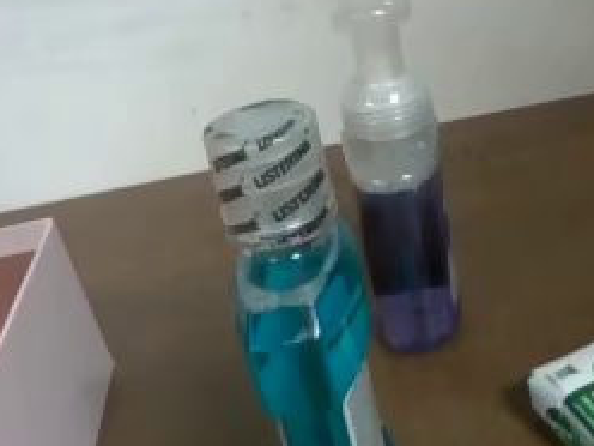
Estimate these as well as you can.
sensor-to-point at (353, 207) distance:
20.8 inches
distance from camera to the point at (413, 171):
13.4 inches
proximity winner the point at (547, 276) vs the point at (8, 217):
the point at (547, 276)
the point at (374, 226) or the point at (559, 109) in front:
the point at (374, 226)
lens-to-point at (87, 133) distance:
24.7 inches
